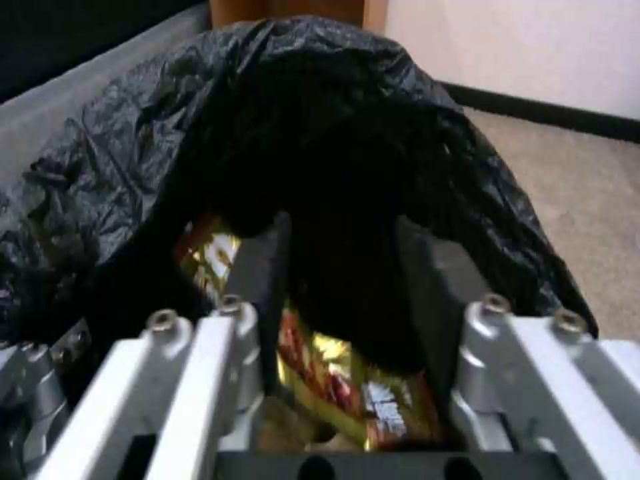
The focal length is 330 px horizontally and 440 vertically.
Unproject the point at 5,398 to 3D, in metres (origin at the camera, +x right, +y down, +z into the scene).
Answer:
(-0.119, 0.044, 0.122)

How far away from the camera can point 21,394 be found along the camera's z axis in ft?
0.42

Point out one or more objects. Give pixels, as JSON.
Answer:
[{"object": "gold-brown wrapper", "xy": [333, 381]}]

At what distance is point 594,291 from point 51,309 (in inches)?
29.96

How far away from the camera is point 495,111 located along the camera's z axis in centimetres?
101.1

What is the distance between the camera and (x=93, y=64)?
0.60 m

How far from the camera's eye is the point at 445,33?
95.8 cm

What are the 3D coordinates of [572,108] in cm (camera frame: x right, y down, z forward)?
(73.6, -29.3, 94.7)

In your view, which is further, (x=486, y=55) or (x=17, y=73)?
(x=486, y=55)

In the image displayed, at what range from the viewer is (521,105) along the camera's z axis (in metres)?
0.98

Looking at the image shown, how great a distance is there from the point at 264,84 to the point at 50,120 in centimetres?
55.5

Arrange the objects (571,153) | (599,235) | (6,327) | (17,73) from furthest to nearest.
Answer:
(571,153), (599,235), (17,73), (6,327)

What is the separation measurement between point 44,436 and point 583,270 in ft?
2.57

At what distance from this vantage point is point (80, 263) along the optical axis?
0.13 m

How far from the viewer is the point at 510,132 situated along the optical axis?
0.94m

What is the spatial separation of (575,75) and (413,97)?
1.05 metres

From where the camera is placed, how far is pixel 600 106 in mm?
927

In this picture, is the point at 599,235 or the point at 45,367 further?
the point at 599,235
